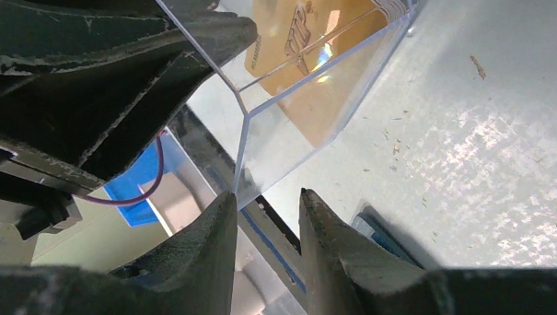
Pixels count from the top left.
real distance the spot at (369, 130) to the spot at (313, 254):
82 mm
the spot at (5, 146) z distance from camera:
91 mm
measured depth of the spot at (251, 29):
152 mm
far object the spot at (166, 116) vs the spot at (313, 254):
The spot at (166, 116)
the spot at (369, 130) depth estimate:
166 mm
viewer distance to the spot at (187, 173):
582 mm
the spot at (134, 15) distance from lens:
113 mm
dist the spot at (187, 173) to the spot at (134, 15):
482 mm
